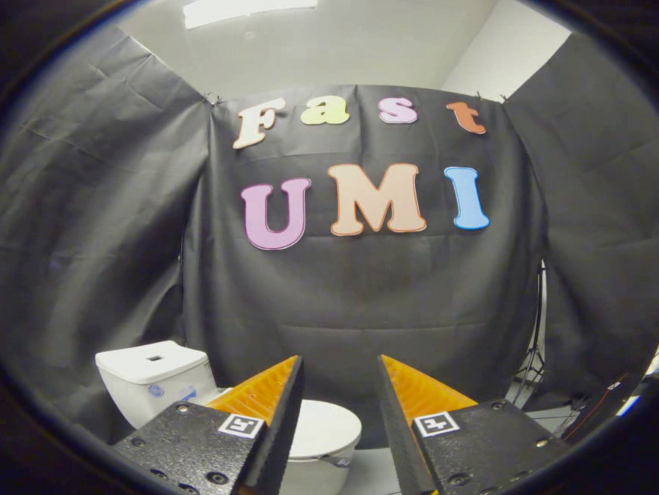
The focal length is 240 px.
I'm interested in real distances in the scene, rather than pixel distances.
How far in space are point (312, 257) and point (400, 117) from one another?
741 mm

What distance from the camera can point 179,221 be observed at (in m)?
0.81

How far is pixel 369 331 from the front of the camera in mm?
711

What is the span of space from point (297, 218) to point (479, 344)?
2.696 ft

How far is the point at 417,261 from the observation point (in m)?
0.73

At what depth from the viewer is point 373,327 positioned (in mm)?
712

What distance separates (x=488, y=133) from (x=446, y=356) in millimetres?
1076

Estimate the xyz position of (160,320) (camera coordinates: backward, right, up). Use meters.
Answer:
(-0.675, -0.623, -0.297)

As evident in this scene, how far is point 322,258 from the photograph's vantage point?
0.77m

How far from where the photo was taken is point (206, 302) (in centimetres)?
76.4

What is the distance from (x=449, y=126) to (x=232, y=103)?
106.0cm

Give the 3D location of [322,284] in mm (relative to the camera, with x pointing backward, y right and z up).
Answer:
(-753, -24, -132)

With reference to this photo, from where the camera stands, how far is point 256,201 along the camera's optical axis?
820 mm

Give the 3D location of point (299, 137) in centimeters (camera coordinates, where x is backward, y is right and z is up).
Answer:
(-85.9, -12.6, 49.8)

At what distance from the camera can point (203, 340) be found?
0.73 m

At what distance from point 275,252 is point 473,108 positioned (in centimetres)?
117.2

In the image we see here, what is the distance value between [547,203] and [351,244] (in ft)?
2.79

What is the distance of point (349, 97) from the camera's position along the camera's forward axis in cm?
87.3
